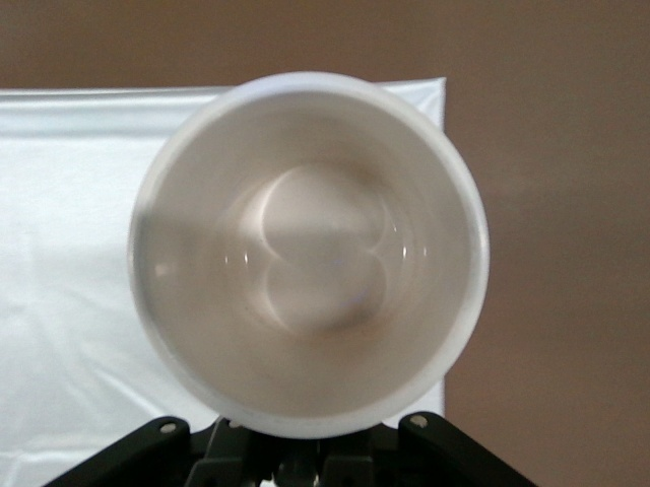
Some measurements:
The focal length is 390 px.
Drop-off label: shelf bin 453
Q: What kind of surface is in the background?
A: A plain brown surface, partly covered by a shiny white sheet
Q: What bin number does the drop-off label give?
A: Bin 453
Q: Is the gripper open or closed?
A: It's hard to tell, because the gripper's tips are hidden from view.
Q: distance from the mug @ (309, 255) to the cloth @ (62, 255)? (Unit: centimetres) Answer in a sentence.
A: The mug @ (309, 255) and the cloth @ (62, 255) are 23.6 centimeters apart.
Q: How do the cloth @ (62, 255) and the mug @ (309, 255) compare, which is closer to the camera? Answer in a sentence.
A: Looking at the cloth @ (62, 255) and the mug @ (309, 255), the camera sits closer to the mug.
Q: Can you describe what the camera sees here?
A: The camera looks down into an empty white cup with a round rim. Behind it are a shiny white sheet and a plain brown surface. Black gripper parts show along the bottom edge.
